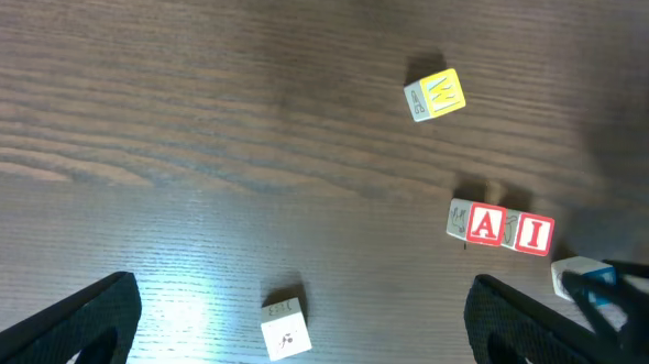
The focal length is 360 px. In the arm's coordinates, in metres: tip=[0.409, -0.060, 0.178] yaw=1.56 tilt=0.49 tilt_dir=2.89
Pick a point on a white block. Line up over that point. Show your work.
White block: pixel (581, 265)
Going straight down, the gripper lands at: (267, 212)
Gap right in the image: about 0.259 m
Gap up in the image: about -0.042 m
Image right, in the arm's axes = (cos(yaw), sin(yaw)) = (cos(1.56), sin(1.56)) = (0.011, 1.000)
Image up, in the arm's axes = (-sin(yaw), cos(yaw)) = (-1.000, 0.011)
Move = gap right * image right + gap up * image up = 0.259 * (0.011, 1.000) + (-0.042) * (-1.000, 0.011) = (0.045, 0.259) m
Goal = tip + move = (0.409, -0.060) + (0.045, 0.259) = (0.454, 0.199) m
Length of the move = sqrt(0.045^2 + 0.259^2) = 0.263 m
Lined up before moving (within 0.02 m)? 0.263 >= 0.02, so no
